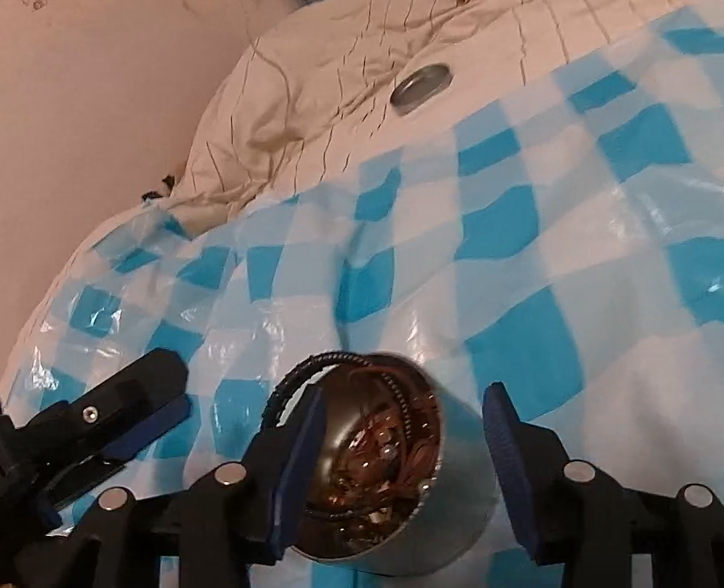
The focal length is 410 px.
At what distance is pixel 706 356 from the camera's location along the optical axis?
0.101 metres

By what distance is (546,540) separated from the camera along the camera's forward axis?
61 mm

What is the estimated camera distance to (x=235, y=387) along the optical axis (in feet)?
0.906

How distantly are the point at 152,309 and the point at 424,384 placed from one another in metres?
0.396

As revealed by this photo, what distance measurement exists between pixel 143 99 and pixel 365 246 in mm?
895

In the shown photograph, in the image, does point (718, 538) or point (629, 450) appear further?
point (629, 450)

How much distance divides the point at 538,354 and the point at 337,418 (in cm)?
10.7

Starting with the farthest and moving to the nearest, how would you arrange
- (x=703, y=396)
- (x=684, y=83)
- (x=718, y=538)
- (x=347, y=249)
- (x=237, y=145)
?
1. (x=237, y=145)
2. (x=347, y=249)
3. (x=684, y=83)
4. (x=703, y=396)
5. (x=718, y=538)

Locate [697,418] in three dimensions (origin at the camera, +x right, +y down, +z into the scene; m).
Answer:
(0.103, 0.039, 0.092)

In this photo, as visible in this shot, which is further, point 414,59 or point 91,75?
point 91,75

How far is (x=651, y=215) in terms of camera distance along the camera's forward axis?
15.9 cm

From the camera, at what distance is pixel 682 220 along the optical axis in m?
0.147

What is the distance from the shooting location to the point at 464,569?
14.0 centimetres

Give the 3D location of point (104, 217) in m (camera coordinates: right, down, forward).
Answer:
(-0.575, -0.167, 0.772)

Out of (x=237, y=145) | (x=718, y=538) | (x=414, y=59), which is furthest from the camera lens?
(x=237, y=145)

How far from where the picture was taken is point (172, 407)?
12.7 cm

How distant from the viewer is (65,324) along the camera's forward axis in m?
0.403

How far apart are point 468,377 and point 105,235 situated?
0.503 meters

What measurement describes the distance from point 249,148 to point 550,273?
63.5cm

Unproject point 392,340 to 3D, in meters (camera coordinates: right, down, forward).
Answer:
(0.018, 0.028, 0.248)

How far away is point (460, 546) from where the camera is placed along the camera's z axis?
5.75 inches

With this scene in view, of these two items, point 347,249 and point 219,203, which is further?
point 219,203

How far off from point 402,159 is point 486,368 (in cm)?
26.5
